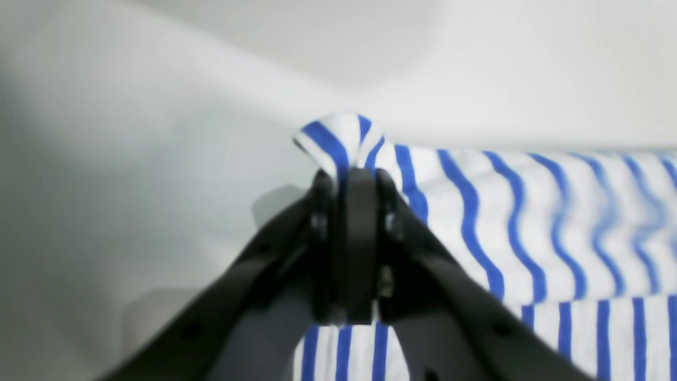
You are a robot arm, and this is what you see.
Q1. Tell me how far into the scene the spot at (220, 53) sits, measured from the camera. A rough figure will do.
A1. 8 inches.

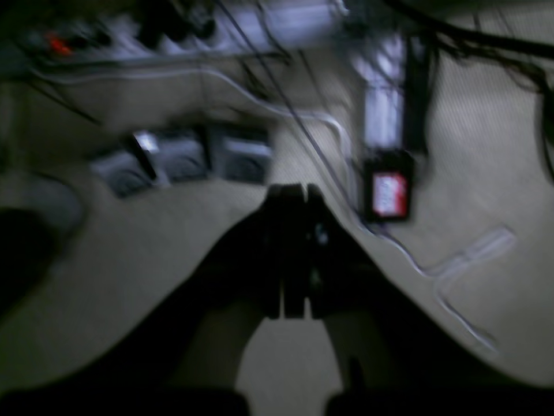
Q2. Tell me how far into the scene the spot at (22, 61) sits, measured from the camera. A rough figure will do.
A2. 22 inches.

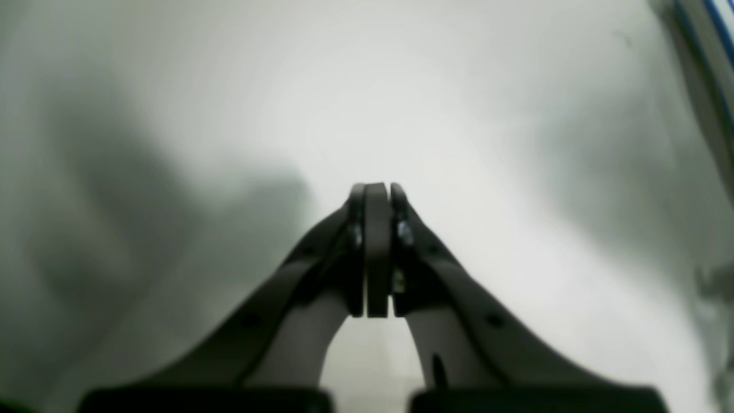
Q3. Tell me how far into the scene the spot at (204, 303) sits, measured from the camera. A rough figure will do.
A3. 8 inches.

